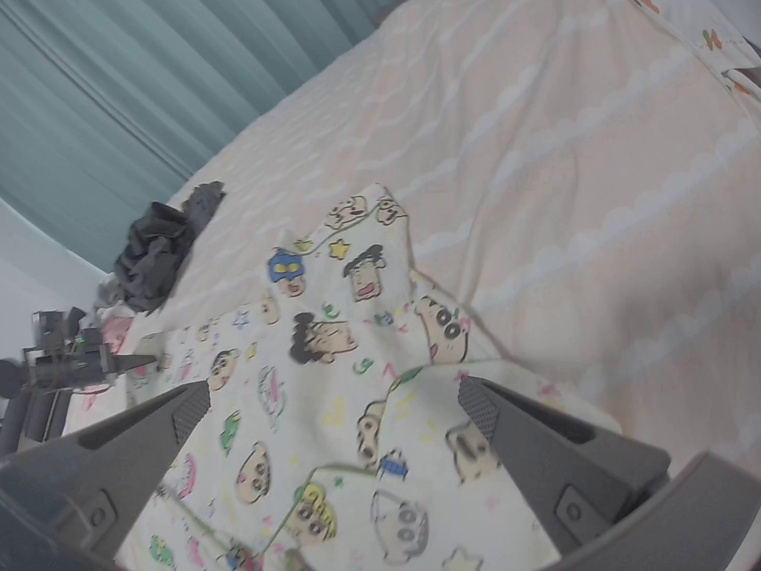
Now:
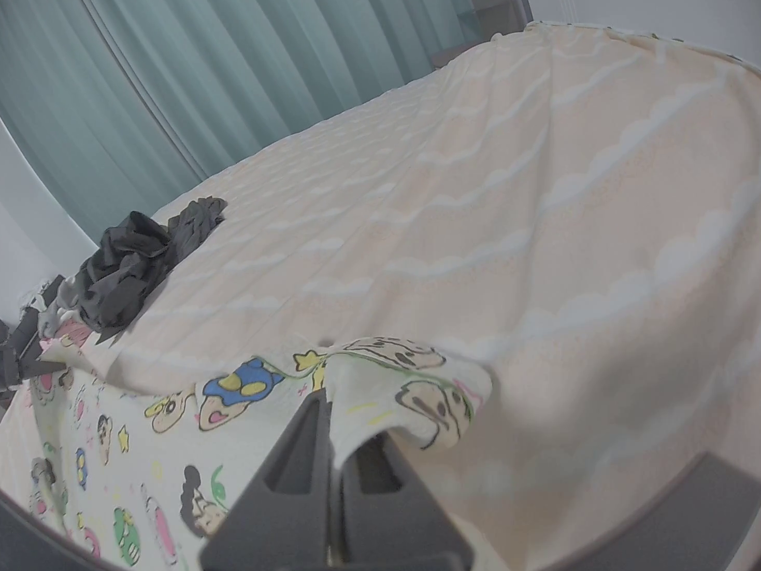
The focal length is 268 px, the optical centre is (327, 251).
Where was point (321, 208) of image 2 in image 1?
[304, 156]
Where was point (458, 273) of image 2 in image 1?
[397, 158]
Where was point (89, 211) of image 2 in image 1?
[87, 238]
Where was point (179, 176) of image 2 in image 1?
[165, 181]
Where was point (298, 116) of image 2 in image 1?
[264, 98]
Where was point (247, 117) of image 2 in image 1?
[217, 110]
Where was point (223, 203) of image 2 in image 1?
[220, 184]
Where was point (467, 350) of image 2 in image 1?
[406, 189]
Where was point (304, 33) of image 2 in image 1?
[252, 22]
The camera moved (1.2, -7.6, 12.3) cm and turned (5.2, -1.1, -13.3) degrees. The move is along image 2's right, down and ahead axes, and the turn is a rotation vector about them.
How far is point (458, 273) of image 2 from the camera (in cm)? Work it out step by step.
Match in image 1: (397, 158)
Lens distortion: too large to triangulate
Depth ≈ 18.4 cm
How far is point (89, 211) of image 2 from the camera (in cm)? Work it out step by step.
Match in image 1: (87, 238)
Lens distortion: too large to triangulate
Depth ≈ 175.8 cm
